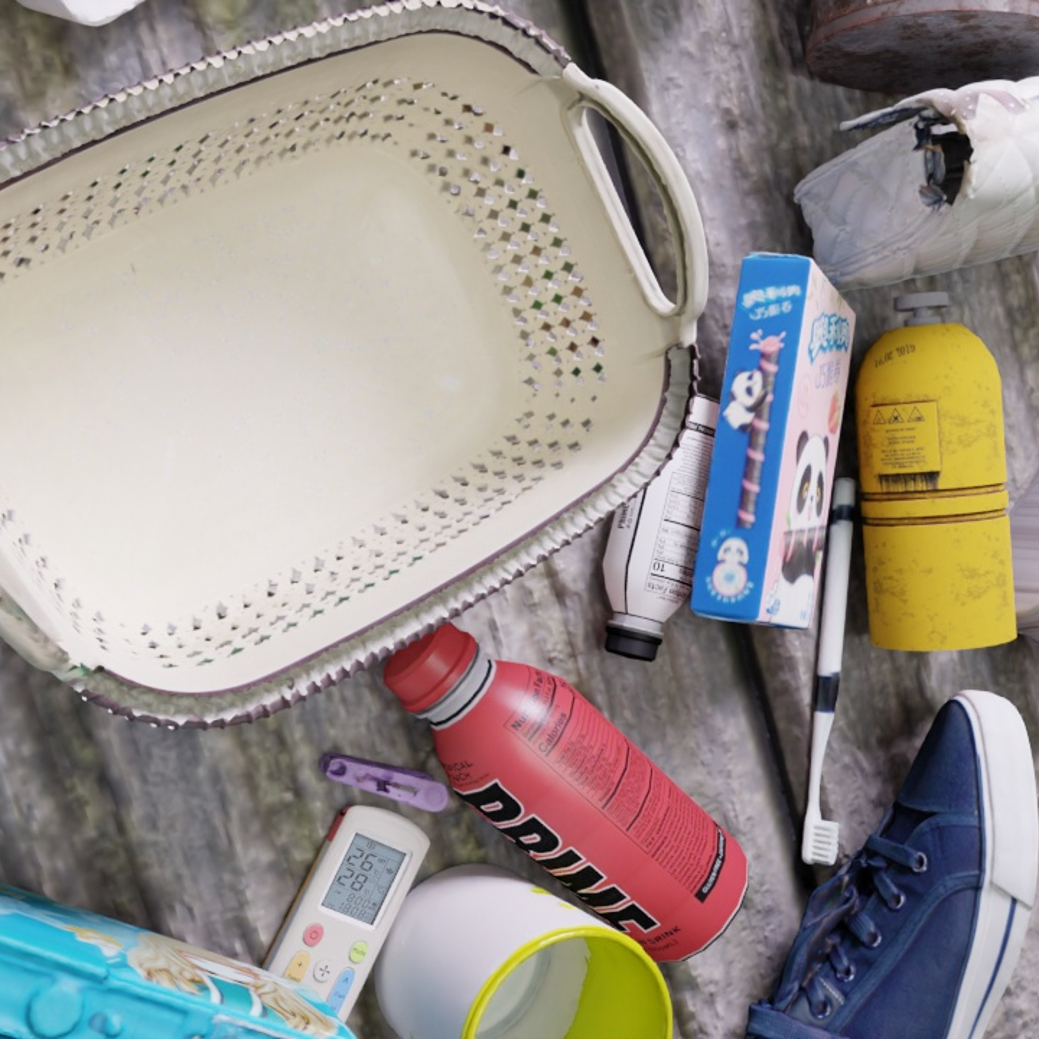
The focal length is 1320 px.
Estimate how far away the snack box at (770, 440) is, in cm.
58.3
